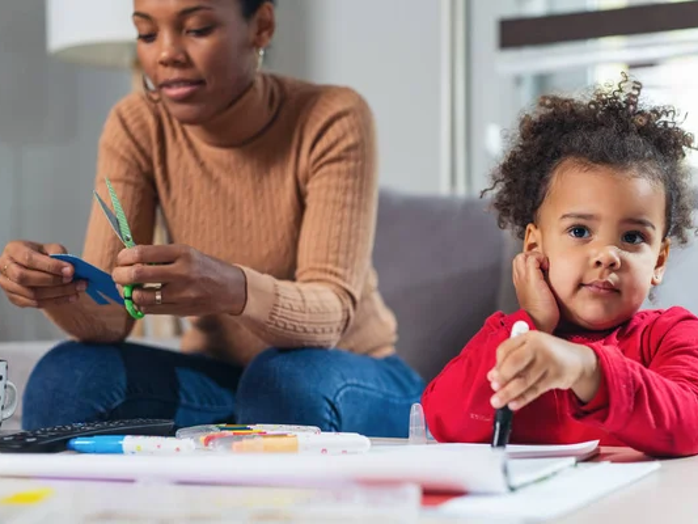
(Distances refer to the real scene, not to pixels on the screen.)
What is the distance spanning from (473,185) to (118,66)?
93 cm

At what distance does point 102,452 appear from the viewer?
2.65 feet

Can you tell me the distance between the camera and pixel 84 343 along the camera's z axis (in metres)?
1.39

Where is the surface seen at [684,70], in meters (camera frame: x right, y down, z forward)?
(0.76, -0.43, 2.27)

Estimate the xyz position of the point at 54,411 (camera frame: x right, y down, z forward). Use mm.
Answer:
(-372, 189, 1280)

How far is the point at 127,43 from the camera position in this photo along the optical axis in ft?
7.81

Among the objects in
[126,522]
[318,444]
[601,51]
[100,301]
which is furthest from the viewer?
[601,51]

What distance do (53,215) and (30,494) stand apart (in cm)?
207

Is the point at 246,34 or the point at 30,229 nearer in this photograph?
the point at 246,34

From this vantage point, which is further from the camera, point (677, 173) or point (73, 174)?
point (73, 174)

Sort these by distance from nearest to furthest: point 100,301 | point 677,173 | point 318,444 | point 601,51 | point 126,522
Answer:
point 126,522 < point 318,444 < point 677,173 < point 100,301 < point 601,51

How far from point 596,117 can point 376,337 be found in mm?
606

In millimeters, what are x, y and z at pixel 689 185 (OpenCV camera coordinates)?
(364, -82, 1074)

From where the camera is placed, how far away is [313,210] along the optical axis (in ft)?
4.73

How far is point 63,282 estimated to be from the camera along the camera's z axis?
120 centimetres

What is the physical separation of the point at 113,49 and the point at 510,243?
118 cm

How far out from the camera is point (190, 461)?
26.4 inches

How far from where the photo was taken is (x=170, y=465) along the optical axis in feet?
2.21

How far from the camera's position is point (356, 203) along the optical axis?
145cm

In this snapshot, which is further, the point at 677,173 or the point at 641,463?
the point at 677,173

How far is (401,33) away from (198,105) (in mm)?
1240

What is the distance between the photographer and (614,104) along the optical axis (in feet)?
3.39

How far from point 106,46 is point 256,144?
1025 mm
